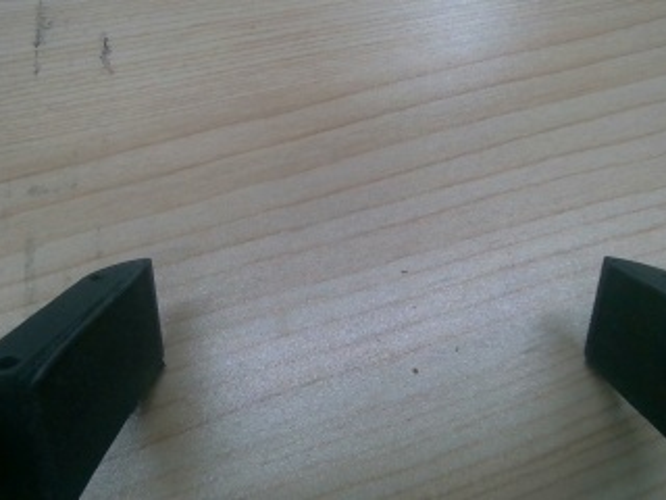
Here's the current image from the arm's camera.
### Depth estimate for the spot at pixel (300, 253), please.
0.110 m or so.

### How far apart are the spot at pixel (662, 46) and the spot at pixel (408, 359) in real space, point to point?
~0.131 m

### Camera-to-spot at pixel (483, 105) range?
I'd estimate 0.131 m.

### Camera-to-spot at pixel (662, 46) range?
That's 0.143 m.

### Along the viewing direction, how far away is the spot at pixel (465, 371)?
The spot at pixel (465, 371) sits about 0.098 m away.

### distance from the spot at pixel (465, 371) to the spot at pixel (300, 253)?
Roughly 0.046 m in a straight line.

